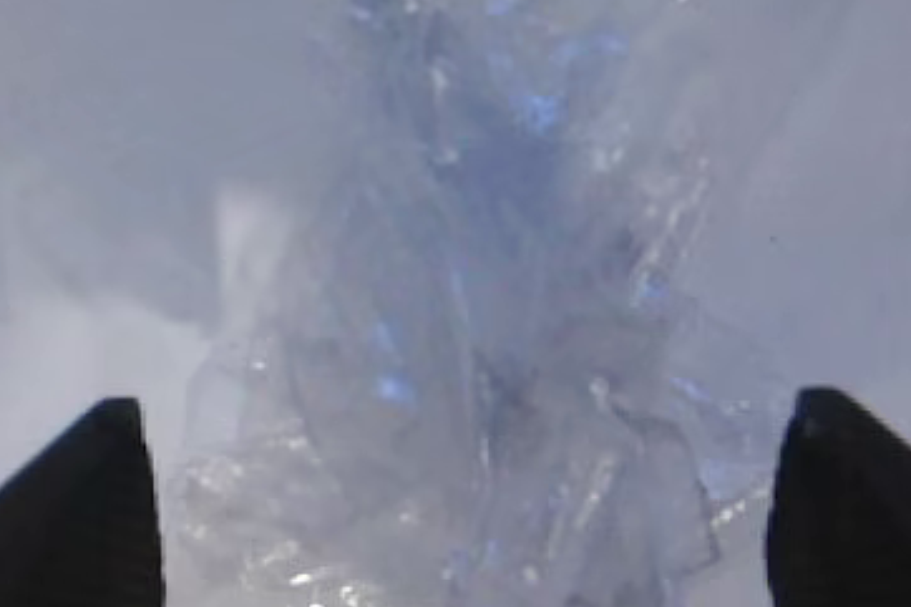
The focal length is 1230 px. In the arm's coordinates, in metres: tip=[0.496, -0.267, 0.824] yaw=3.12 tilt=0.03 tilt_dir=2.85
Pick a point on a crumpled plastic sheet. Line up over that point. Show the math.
Crumpled plastic sheet: at (491, 371)
Spot straight below the gripper: (448, 263)
Offset right in the picture ~ 0.005 m
Offset up in the picture ~ -0.015 m
Picture right, in the arm's axes = (cos(yaw), sin(yaw)) = (cos(3.12), sin(3.12)) = (-1.000, 0.022)
Picture up, in the arm's axes = (-sin(yaw), cos(yaw)) = (-0.022, -1.000)
Move = offset right * picture right + offset up * picture up = 0.005 * (-1.000, 0.022) + (-0.015) * (-0.022, -1.000) = (-0.005, 0.015) m
New position = tip + move = (0.496, -0.267) + (-0.005, 0.015) = (0.491, -0.252) m
Distance to move = sqrt((-0.005)**2 + 0.015**2) = 0.016 m
Lined up before moving (within 0.02 m)? 0.016 < 0.02, so yes
